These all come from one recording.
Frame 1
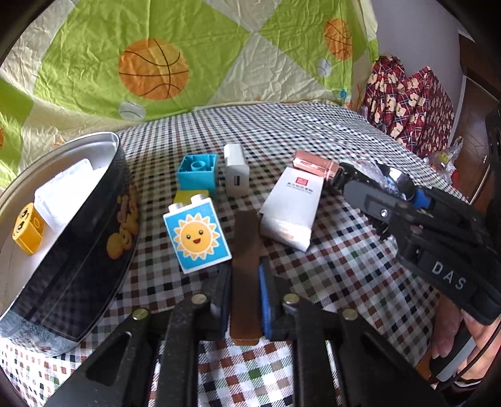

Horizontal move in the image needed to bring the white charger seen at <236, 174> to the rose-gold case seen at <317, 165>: right.
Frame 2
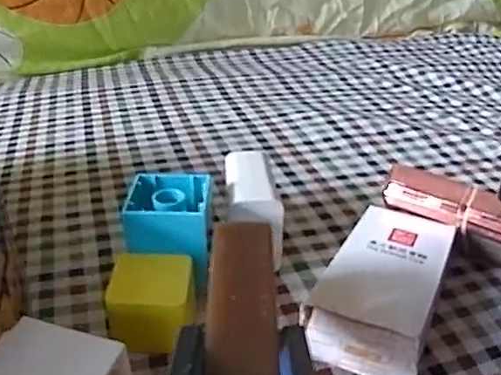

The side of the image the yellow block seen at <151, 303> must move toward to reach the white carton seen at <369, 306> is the right.
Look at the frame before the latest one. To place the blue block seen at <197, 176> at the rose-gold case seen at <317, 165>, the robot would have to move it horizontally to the right in the image.
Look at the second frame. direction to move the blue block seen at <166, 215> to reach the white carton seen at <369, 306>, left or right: right
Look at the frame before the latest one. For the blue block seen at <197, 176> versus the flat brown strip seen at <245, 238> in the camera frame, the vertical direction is up.
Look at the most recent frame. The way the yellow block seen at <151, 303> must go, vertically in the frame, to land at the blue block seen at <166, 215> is up.
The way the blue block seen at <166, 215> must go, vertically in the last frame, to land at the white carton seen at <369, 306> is down.
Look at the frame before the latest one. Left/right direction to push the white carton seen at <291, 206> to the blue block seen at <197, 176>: left.
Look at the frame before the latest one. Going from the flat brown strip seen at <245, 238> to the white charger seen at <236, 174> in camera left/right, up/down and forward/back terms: 8 millimetres left, 53 millimetres up and 49 millimetres forward.
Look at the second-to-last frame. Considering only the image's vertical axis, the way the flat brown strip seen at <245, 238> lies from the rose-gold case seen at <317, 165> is down.
